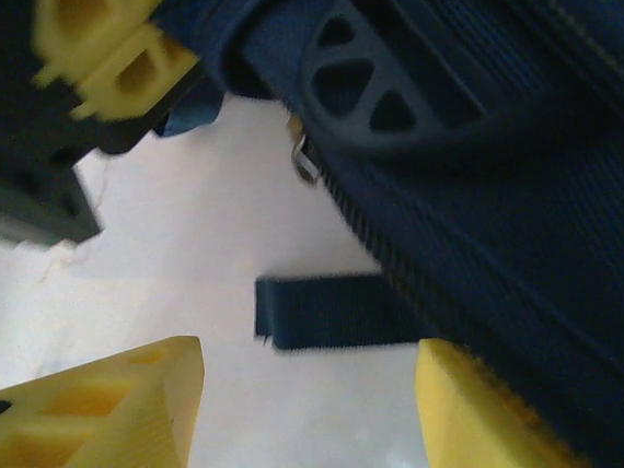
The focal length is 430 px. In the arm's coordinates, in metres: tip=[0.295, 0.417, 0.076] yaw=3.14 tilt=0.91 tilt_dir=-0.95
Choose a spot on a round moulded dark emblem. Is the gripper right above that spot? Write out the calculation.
Round moulded dark emblem: pixel (399, 74)
Going straight down, the gripper lands at: (415, 342)
Gap right in the image ≈ 0.034 m, ignoring height (the point only appears left of the landing spot because of the viewpoint)
Gap up in the image ≈ 0.047 m
Image right, in the arm's axes = (cos(yaw), sin(yaw)) = (cos(3.14), sin(3.14)) = (-1.000, 0.002)
Image up, in the arm's axes = (-sin(yaw), cos(yaw)) = (-0.002, -1.000)
Move = gap right × image right + gap up × image up = 0.034 × (-1.000, 0.002) + 0.047 × (-0.002, -1.000) = (-0.034, -0.047) m
Target = tip + move = (0.295, 0.417) + (-0.034, -0.047) = (0.261, 0.370) m
Length of the move = √((-0.034)² + (-0.047)²) = 0.058 m
Lined up (within 0.02 m)? 0.058 ≥ 0.02, so no
